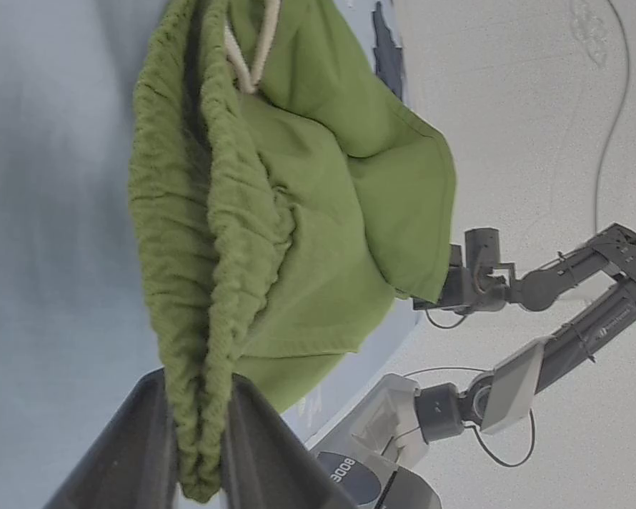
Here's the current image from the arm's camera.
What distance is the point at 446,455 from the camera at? 38.8 inches
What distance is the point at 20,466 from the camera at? 3.6 inches
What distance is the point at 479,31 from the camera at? 37.7 inches
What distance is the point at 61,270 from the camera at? 4.2 inches
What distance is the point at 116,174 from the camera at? 5.1 inches
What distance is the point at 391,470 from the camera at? 13.4 inches
